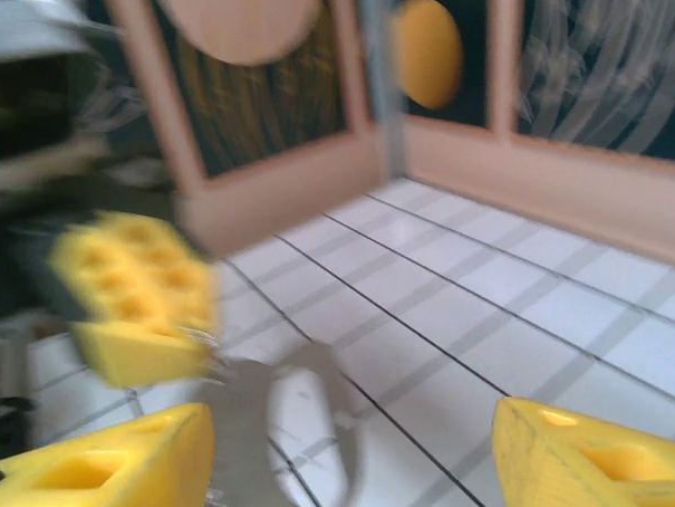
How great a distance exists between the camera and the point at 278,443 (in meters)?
0.414

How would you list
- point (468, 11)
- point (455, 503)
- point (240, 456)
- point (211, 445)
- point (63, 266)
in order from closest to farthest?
point (211, 445), point (63, 266), point (455, 503), point (240, 456), point (468, 11)

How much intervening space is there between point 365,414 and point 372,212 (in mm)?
438

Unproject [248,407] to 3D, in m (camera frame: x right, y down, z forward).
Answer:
(-0.093, 0.161, 0.458)

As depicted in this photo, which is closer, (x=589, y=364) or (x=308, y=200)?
(x=589, y=364)

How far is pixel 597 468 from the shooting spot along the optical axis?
0.065 metres

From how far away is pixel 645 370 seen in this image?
41.4 centimetres

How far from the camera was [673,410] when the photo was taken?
14.77 inches

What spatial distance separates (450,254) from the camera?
2.104ft

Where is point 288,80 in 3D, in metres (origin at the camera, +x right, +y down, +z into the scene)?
(-0.086, -0.302, 0.777)

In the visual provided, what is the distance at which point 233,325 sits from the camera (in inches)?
22.93

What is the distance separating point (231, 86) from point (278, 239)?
262 millimetres

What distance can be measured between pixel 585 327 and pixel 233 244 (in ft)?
1.895

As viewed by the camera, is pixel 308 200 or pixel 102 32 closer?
pixel 102 32

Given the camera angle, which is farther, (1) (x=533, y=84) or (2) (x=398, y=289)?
(1) (x=533, y=84)

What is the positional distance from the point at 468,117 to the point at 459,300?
1.230ft

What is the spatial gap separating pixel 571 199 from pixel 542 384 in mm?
358

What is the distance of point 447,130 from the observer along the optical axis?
818 mm

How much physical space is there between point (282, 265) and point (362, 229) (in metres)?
0.151

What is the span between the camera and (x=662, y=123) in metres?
0.524

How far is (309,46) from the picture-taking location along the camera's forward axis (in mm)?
776

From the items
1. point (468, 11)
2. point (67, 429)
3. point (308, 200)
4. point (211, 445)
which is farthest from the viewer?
point (308, 200)

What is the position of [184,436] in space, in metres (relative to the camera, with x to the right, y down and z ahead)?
(-0.028, 0.033, 0.079)
